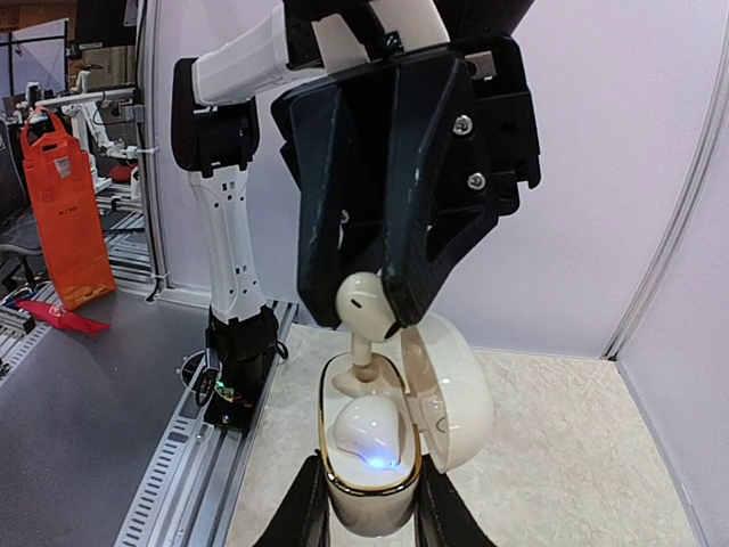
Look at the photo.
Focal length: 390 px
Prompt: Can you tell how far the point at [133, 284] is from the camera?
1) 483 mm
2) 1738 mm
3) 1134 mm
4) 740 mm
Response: 4) 740 mm

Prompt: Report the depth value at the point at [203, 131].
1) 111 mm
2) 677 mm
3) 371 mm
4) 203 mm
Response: 3) 371 mm

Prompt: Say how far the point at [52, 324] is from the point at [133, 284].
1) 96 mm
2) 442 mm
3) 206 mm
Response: 3) 206 mm

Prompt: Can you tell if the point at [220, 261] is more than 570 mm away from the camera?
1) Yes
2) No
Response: 2) No

